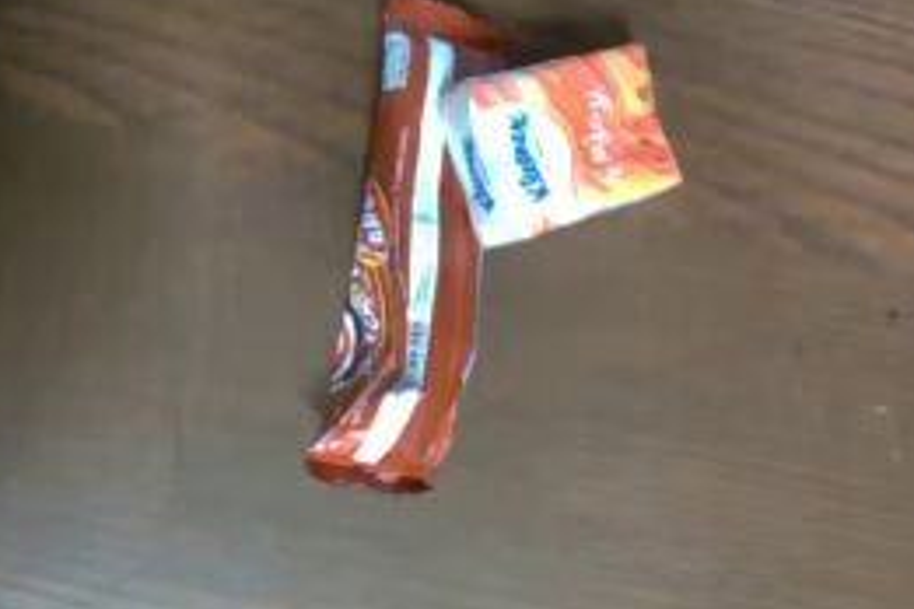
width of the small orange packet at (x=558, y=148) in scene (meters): 0.05
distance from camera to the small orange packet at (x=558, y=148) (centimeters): 36
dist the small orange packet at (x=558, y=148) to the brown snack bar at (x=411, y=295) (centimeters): 7
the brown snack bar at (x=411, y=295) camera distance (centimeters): 38
